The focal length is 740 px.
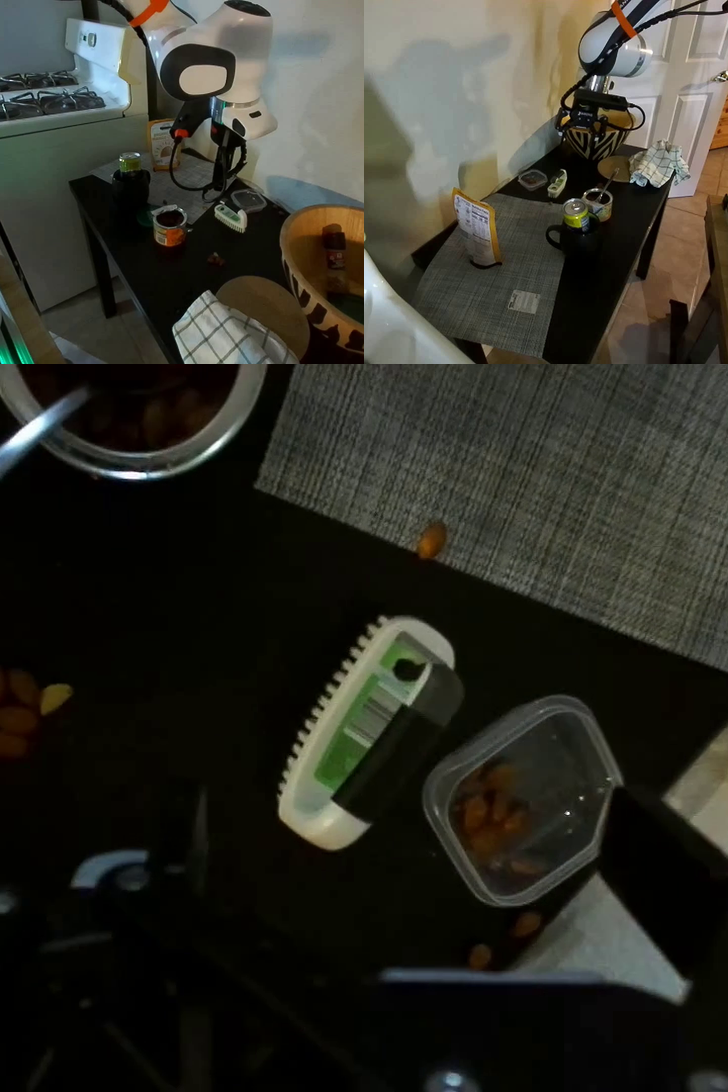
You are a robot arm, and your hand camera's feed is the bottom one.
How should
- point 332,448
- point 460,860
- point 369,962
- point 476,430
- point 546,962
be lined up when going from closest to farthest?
1. point 332,448
2. point 476,430
3. point 460,860
4. point 369,962
5. point 546,962

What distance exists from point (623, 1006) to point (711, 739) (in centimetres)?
37.9

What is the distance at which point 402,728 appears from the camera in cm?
28.8

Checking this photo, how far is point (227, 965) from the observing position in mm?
89

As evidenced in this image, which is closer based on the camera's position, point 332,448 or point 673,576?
point 332,448

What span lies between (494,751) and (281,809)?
0.324 feet

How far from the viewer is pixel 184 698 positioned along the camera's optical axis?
31.6 centimetres

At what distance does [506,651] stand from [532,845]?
4.18 inches

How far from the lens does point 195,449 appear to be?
9.05 inches

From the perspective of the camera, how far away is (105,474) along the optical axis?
0.223 meters

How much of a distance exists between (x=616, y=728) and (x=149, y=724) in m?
0.242

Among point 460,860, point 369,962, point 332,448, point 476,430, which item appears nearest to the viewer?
point 332,448

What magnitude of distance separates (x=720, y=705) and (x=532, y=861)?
0.443 feet

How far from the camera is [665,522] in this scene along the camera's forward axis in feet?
1.241

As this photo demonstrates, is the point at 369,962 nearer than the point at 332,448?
No

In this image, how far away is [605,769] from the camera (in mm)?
397

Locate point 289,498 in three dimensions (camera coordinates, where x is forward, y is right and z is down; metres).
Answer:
(0.307, -0.031, -0.095)

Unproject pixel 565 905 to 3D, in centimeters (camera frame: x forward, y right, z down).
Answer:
(43.7, 11.1, 10.0)

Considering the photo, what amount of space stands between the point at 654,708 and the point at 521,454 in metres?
0.155

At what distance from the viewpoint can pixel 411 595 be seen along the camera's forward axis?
1.118ft

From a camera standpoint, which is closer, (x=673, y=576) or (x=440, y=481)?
(x=440, y=481)

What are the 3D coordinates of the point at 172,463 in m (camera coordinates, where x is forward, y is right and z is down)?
(0.231, -0.061, -0.084)

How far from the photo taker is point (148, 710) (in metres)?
0.311
